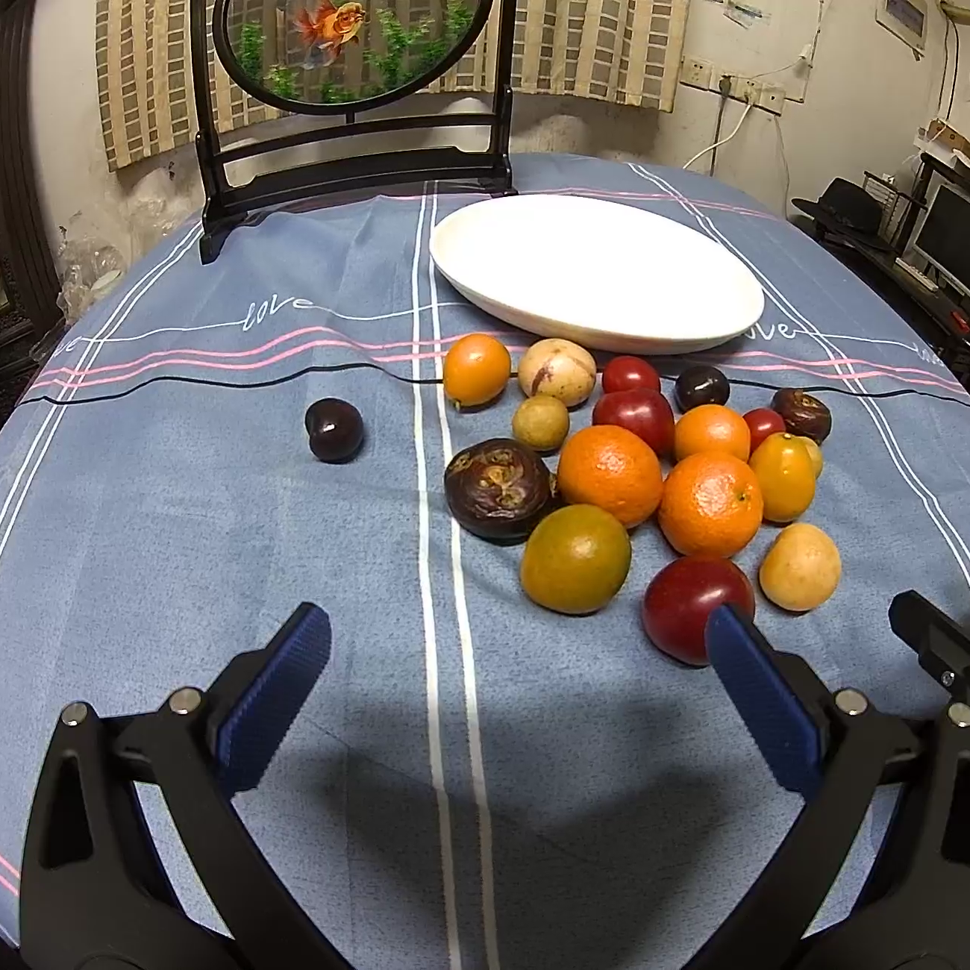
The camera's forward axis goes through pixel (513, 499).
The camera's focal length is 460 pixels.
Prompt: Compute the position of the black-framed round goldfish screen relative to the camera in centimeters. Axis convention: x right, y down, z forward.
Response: (-18.1, -40.9, 34.7)

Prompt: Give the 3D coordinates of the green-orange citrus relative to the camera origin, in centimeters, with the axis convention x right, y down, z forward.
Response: (2.0, 2.9, 15.1)

